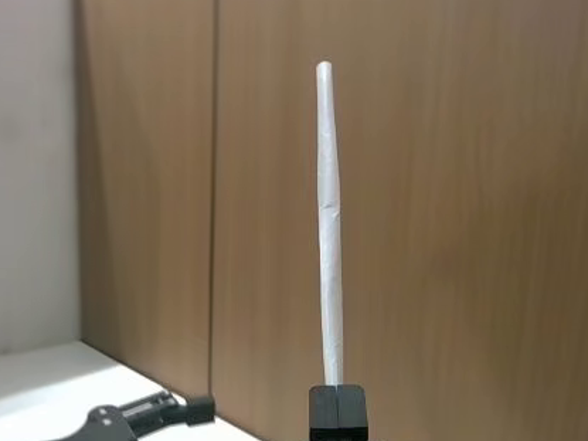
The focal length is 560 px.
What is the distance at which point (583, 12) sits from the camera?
37.6cm

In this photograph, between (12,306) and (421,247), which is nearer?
(421,247)

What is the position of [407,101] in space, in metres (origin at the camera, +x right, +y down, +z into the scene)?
(0.095, -0.099, 0.475)

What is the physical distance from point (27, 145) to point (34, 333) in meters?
0.301

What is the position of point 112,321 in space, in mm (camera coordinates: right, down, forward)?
(-289, 160, 878)

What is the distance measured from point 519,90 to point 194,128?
0.397 m

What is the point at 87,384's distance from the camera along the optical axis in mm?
757

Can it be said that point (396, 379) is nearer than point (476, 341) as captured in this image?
No

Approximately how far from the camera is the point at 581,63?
1.238ft

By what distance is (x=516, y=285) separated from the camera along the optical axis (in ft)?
1.364

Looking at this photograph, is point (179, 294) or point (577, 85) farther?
point (179, 294)

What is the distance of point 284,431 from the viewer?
0.612 metres

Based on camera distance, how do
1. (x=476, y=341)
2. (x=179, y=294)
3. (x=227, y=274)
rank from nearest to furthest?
1. (x=476, y=341)
2. (x=227, y=274)
3. (x=179, y=294)

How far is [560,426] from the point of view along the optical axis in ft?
1.299

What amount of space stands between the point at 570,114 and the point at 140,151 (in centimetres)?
55.9

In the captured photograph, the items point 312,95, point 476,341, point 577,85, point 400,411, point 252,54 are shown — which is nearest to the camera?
point 577,85

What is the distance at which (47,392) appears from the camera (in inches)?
28.99

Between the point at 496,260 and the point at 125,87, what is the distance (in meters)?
0.572

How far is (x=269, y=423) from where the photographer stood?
629 mm

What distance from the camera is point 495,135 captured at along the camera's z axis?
423mm

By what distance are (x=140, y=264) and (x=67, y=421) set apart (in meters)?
0.235

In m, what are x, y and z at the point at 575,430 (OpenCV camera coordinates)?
(0.205, 0.152, 0.389)

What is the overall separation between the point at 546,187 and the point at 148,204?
0.536 m
